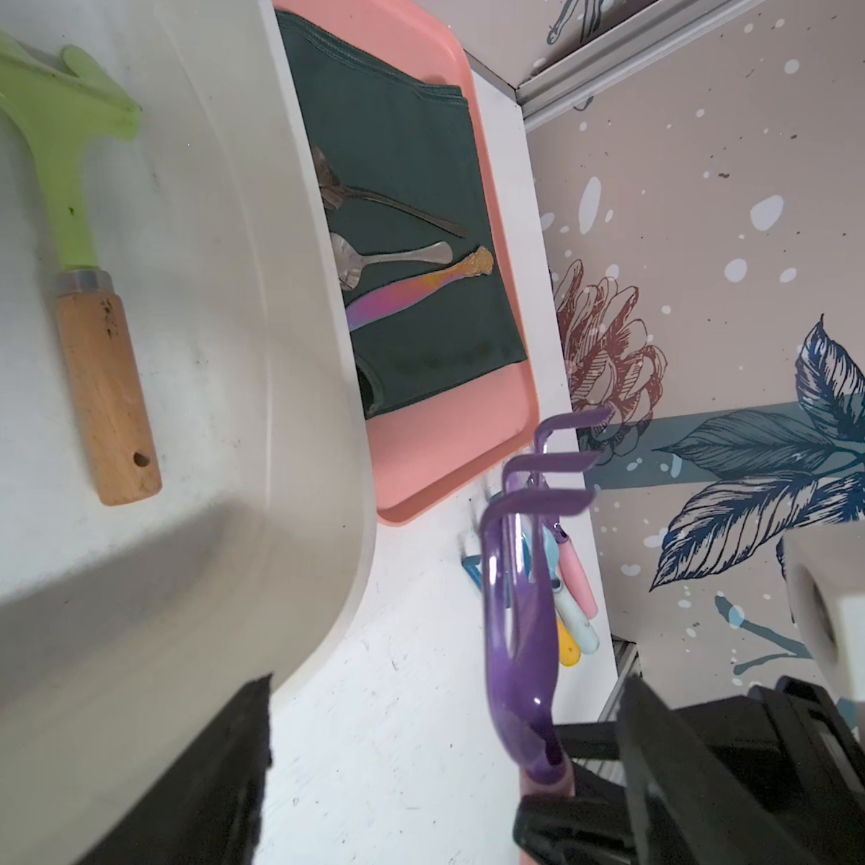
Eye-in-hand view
**Going by the photo, to move the box @ [286, 374] to where the light green rake @ [89, 300] is, would you go right or left?**
left

**Picture the gripper moving 30 cm forward the way it points: would its fingertips end up short of the light green rake @ [89, 300]?**
no

**Which vertical direction in the image takes the gripper away from the light green rake @ [89, 300], down or up?**
down

